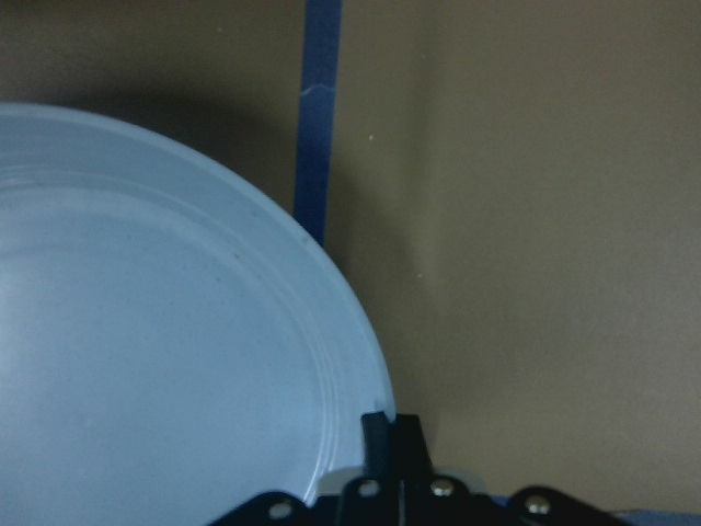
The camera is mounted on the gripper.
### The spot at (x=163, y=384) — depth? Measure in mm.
around 173 mm

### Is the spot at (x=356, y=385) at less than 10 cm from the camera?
no

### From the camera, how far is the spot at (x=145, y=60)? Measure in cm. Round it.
around 14 cm

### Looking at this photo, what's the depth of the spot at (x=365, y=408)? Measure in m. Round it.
around 0.16 m

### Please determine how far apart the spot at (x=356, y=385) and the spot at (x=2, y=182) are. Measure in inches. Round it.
around 5 in

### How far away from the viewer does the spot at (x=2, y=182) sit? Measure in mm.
around 149 mm

